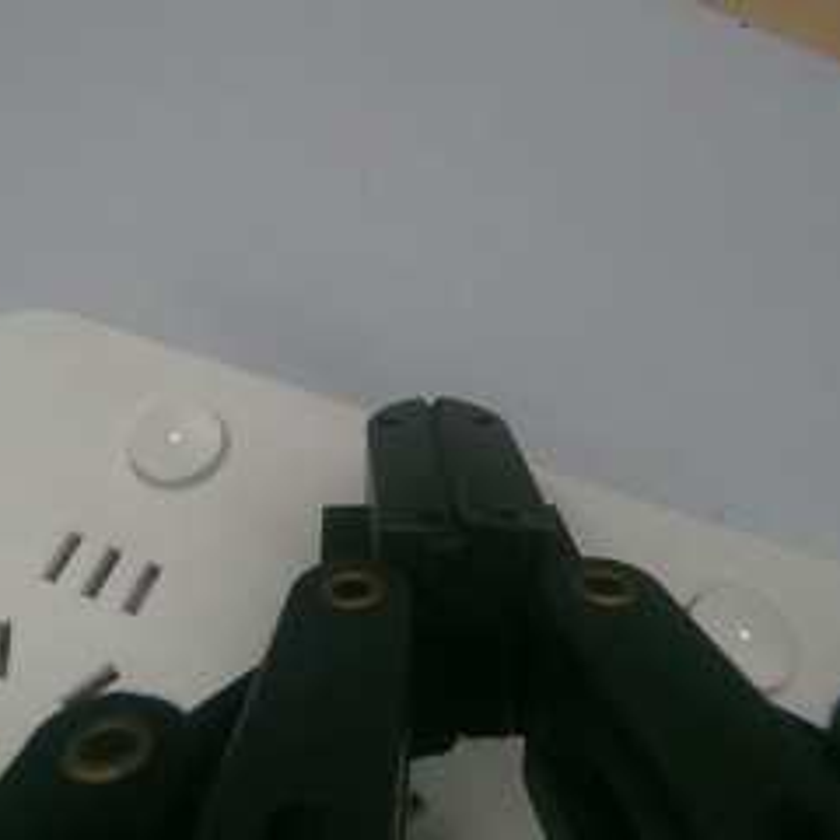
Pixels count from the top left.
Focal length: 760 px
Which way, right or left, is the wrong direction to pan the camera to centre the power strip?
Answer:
right
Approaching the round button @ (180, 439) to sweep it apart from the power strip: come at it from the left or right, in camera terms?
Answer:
left
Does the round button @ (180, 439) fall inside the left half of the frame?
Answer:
yes
